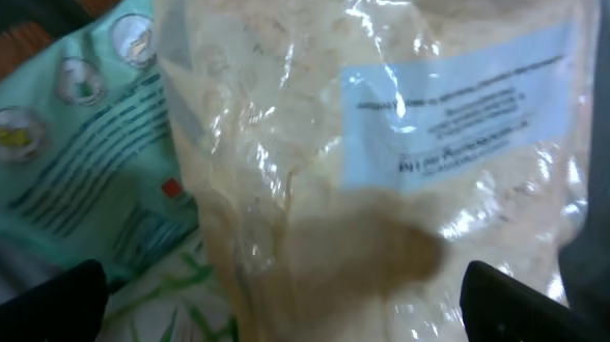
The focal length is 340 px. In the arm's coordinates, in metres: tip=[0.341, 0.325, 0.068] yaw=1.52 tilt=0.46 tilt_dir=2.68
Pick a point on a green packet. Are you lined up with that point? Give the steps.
Green packet: at (64, 183)
Going straight down, the gripper lands at: (275, 279)
Gap right in the picture ≈ -0.055 m
Gap up in the picture ≈ 0.027 m
Picture right, in the arm's axes = (cos(yaw), sin(yaw)) = (cos(1.52), sin(1.52)) = (0.051, 0.999)
Picture up, in the arm's axes = (-sin(yaw), cos(yaw)) = (-0.999, 0.051)
Move = gap right × picture right + gap up × picture up = -0.055 × (0.051, 0.999) + 0.027 × (-0.999, 0.051) = (-0.030, -0.054) m
Target = tip + move = (0.341, 0.325) + (-0.030, -0.054) = (0.311, 0.271) m
Distance to move = √((-0.030)² + (-0.054)²) = 0.062 m
Lined up (within 0.02 m)? 0.062 ≥ 0.02, so no
